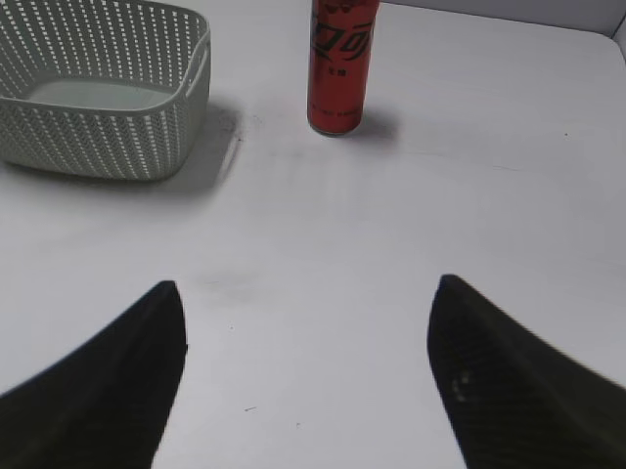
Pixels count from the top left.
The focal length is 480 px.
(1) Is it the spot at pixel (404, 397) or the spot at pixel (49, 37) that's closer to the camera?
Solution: The spot at pixel (404, 397).
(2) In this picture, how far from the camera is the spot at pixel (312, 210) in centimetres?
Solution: 41.5 centimetres.
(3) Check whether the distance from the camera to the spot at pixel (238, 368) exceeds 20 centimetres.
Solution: Yes.
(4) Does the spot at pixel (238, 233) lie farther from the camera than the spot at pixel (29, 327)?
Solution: Yes.
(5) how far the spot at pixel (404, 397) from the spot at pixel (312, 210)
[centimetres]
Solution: 16.9 centimetres.
